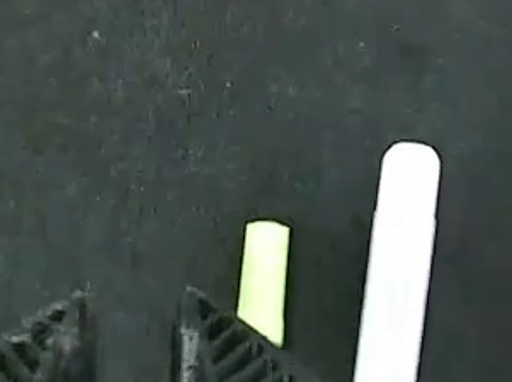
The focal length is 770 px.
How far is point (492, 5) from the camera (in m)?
0.178
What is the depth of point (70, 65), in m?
0.176
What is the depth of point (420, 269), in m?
0.172
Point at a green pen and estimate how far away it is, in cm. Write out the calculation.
Location: (264, 275)
Edge pixels: (238, 282), (286, 284)
Apparent span = sqrt((286 - 238)**2 + (284 - 282)**2) = 48 px
Actual span ~ 1.1 cm
Distance from the camera = focal length * actual span / apparent span = 770 * 1.1 / 48 = 17.6 cm
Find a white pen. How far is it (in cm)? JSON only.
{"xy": [397, 282], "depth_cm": 17.1}
